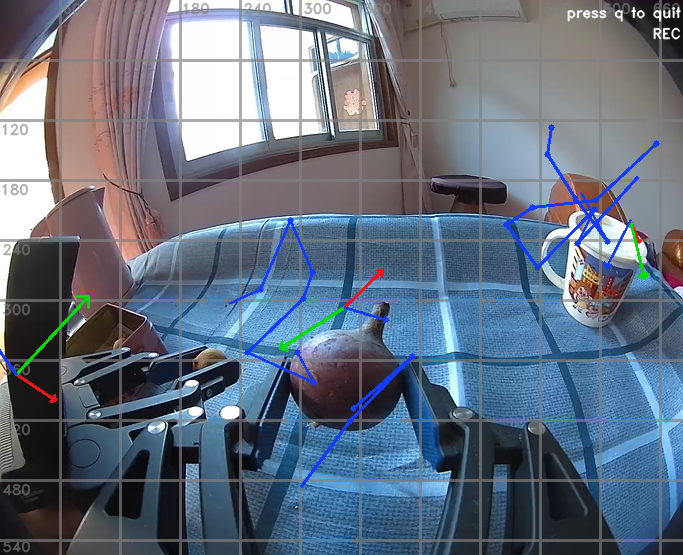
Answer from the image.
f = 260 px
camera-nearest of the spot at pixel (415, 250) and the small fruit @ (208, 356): small fruit @ (208, 356)
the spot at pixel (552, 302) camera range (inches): 8.8
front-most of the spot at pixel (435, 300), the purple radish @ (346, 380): purple radish @ (346, 380)
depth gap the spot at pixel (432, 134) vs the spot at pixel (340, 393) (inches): 74.0
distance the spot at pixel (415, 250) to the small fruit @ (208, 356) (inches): 9.3
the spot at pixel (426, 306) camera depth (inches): 10.0
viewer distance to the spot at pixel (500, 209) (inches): 75.4
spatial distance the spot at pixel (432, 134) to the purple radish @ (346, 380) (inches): 99.3
